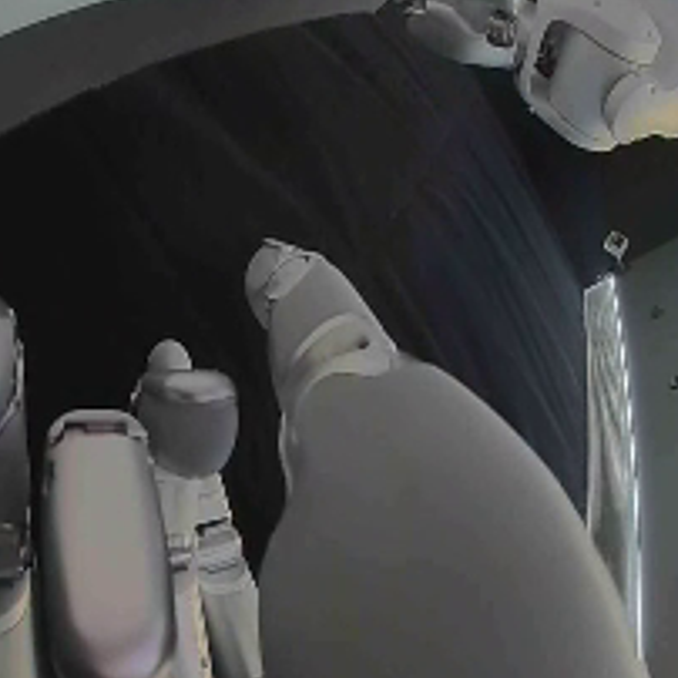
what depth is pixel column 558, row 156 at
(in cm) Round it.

272 cm

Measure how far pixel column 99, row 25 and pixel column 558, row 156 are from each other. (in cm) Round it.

303 cm

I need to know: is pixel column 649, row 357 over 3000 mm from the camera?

no

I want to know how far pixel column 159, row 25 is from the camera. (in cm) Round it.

32 cm

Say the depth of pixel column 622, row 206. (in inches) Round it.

109 in

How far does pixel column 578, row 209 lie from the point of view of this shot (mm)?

2834 mm

